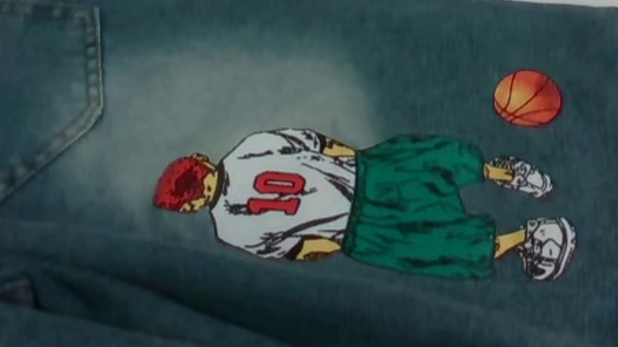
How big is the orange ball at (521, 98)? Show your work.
True size: about 2.6 cm
Edges: (495, 98), (561, 98)
Size in pixels = 561 - 495 = 66 px
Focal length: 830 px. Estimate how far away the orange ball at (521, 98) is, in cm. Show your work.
Depth = focal length * true size / size in pixels = 830 * 2.6 / 66 = 32.7 cm
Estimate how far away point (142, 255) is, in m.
0.316
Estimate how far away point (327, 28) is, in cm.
38.1
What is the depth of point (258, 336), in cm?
29.6
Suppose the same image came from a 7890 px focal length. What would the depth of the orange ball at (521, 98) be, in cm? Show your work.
Depth = focal length * true size / size in pixels = 7890 * 2.6 / 66 = 310.8 cm
